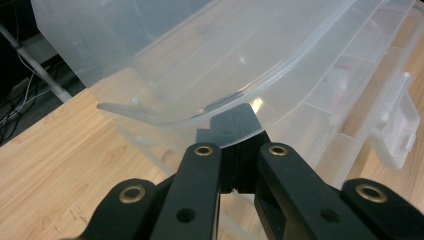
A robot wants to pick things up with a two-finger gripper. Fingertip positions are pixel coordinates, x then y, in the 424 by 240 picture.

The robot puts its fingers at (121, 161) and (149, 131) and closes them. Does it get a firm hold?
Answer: Yes

